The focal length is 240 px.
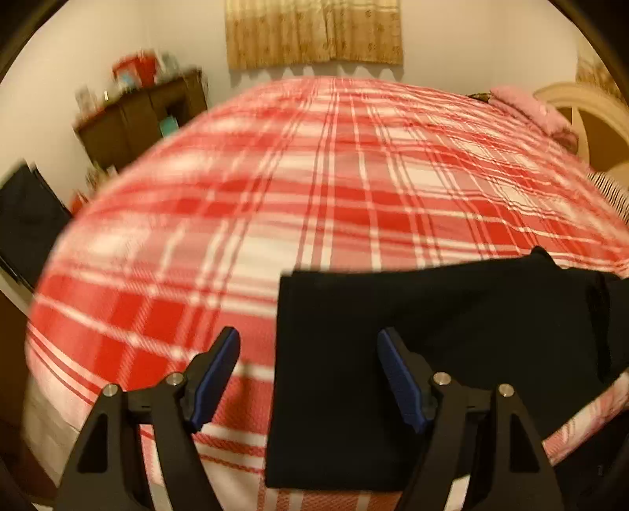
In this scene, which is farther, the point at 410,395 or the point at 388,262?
the point at 388,262

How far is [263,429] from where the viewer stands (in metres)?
0.108

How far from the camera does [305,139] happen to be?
339 millimetres

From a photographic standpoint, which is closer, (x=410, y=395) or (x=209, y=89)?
(x=410, y=395)

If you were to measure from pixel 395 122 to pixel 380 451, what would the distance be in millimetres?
523

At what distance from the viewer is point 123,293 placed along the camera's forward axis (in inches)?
5.96

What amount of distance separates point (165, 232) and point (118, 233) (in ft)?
0.222

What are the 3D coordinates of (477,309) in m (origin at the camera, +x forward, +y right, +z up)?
(0.140, 0.122, -0.029)

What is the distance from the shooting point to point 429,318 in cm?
13.5

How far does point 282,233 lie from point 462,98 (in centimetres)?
138.8

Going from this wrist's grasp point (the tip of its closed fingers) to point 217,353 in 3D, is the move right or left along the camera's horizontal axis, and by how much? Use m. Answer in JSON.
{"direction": "left", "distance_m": 0.037}

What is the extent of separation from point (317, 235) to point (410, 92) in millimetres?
982

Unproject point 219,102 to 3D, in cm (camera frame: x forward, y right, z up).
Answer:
(186.7, -87.4, 165.0)

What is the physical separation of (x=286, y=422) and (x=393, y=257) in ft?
0.460

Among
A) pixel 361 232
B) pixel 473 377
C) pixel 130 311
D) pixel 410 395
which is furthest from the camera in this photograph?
pixel 361 232

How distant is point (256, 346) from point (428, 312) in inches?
4.26

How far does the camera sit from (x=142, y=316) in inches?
5.59

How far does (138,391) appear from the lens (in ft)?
0.211

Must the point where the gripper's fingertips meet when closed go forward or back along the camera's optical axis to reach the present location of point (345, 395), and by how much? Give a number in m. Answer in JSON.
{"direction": "back", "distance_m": 0.020}

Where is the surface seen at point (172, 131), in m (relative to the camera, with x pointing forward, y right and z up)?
(1.535, -1.112, 1.129)

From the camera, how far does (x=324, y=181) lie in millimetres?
250

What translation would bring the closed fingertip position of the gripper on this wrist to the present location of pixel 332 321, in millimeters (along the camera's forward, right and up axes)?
(2, 15, 5)

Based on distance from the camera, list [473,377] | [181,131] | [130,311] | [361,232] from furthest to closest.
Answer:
[181,131]
[361,232]
[130,311]
[473,377]

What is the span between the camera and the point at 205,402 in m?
0.070

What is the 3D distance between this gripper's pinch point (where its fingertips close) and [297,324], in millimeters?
6

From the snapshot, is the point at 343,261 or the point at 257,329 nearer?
the point at 257,329

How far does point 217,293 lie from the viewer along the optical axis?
15.7cm
